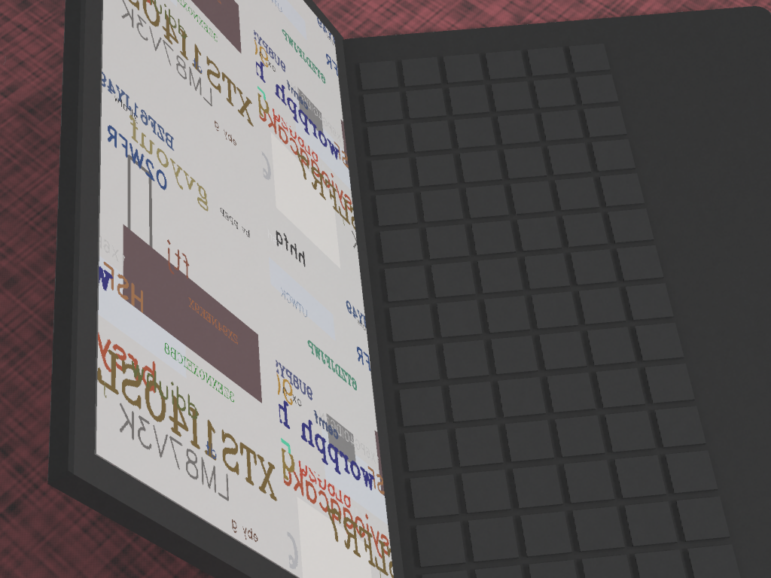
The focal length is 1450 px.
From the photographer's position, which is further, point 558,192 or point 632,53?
point 632,53

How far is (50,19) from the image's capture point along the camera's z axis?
0.69m

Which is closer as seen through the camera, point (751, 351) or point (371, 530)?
point (371, 530)

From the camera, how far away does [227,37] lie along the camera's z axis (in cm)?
53.9

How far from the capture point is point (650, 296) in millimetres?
578

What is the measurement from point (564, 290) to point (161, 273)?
0.20 m

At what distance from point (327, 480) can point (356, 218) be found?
147 millimetres

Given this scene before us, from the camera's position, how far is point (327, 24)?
2.134 feet

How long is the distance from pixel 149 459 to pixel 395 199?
9.61 inches

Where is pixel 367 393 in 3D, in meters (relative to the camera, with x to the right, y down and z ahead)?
(-0.007, 0.039, 0.540)

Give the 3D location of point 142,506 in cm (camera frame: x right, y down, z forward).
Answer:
(-6.3, 5.7, 37.8)

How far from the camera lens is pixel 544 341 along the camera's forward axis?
0.57 m

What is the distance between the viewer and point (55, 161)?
0.64 metres

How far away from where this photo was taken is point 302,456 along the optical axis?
0.47 meters

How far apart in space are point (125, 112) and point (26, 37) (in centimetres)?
26.0

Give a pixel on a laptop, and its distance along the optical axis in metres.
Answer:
(417, 292), 0.580 metres

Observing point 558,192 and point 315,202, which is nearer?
point 315,202

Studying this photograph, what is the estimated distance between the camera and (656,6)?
0.69 m
